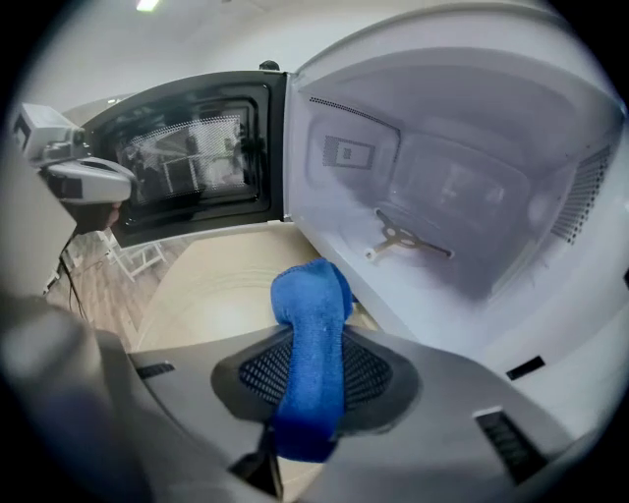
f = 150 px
At what distance from the camera does point (220, 129) appear?
A) 0.072m
B) 0.153m

B

At what distance from the camera does the bare drive coupler @ (407, 240) appear?
A) 0.139m
B) 0.491m
C) 0.322m
D) 0.211m

D

At what distance from the camera does point (385, 279) appear?
A) 0.102m
B) 0.212m
C) 0.147m

C

At what distance from the camera does point (431, 285) appear?
A) 0.047m
B) 0.147m
C) 0.027m
D) 0.083m

B

At what distance from the camera does point (265, 163) appear?
A) 0.384m
B) 0.201m

B

At what distance from the camera does point (221, 266) appear?
A) 0.104m
B) 0.189m
C) 0.345m

B

Find the depth of point (211, 217).
A) 0.216m
B) 0.080m
C) 0.355m
D) 0.132m

A

What's the depth to point (444, 167)?
A) 0.219m
B) 0.364m

A

